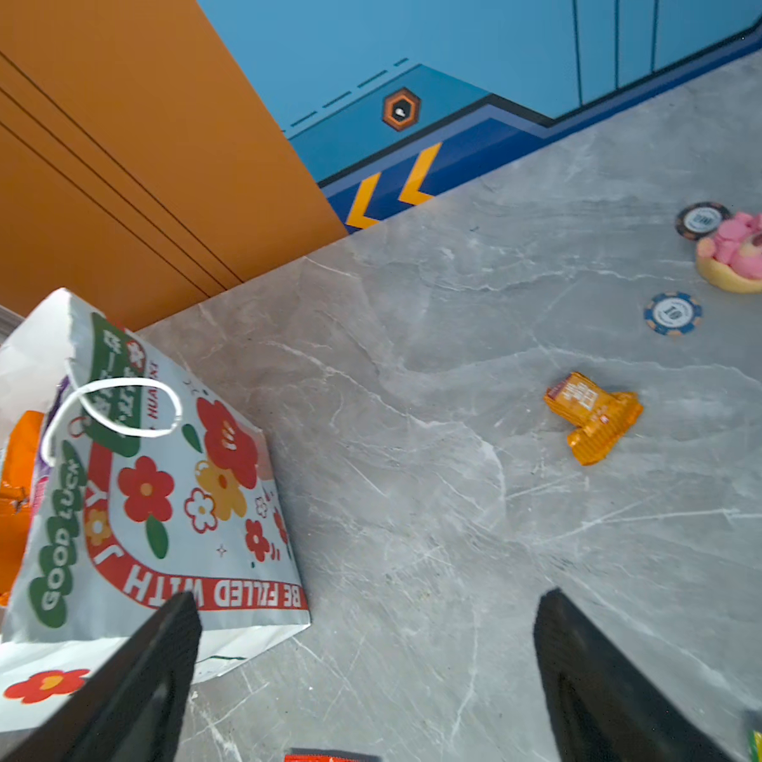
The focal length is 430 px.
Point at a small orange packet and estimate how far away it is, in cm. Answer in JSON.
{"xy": [594, 415], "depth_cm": 33.9}
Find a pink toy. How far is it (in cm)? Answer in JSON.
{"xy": [746, 253], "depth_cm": 33.2}
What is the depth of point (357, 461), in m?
0.453
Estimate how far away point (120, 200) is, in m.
0.578
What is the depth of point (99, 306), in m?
0.744
